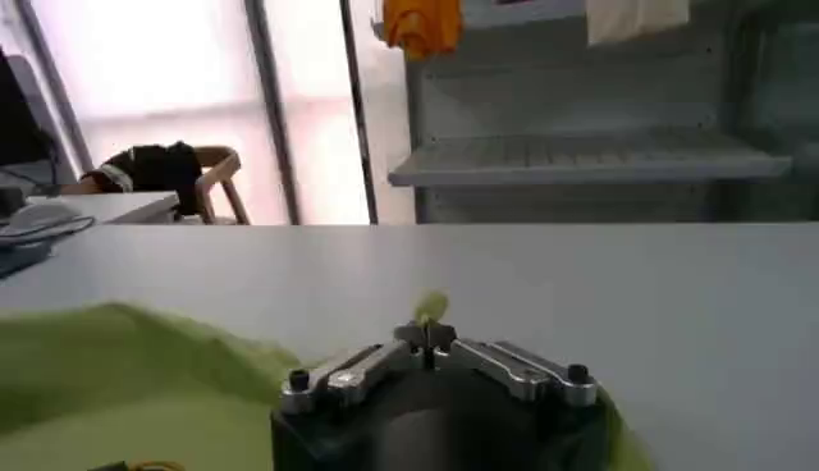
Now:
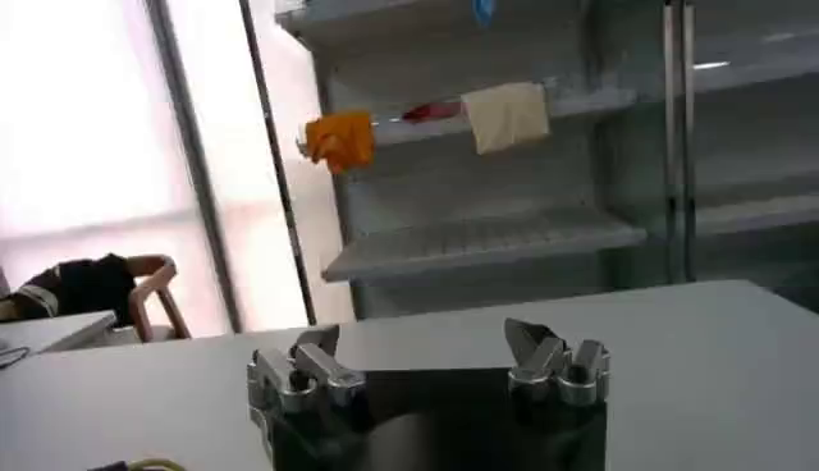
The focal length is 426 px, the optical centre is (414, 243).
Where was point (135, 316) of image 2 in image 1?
[201, 205]
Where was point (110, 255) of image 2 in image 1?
[180, 143]
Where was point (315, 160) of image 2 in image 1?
[391, 45]
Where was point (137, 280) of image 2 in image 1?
[204, 170]
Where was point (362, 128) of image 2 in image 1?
[450, 4]
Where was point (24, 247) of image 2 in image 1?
[105, 129]
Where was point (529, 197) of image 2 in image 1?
[633, 111]
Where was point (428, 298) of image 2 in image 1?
[497, 217]
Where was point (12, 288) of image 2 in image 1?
[93, 166]
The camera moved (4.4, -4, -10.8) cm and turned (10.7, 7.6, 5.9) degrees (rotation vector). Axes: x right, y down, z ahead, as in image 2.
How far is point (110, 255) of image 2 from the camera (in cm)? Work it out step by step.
Match in image 1: (180, 143)
Lens distortion: small
With the camera's turn undone = (180, 143) rotated by (-10.7, -7.6, -5.9) degrees = (101, 248)
Shift in x = 101 - 110 = -9 px, too small to triangulate
Estimated depth ~ 183.2 cm
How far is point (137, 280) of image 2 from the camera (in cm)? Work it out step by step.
Match in image 1: (204, 170)
Lens distortion: small
With the camera's turn undone = (204, 170) rotated by (-10.7, -7.6, -5.9) degrees = (128, 274)
Shift in x = 128 - 137 = -9 px, too small to triangulate
Estimated depth ~ 186.9 cm
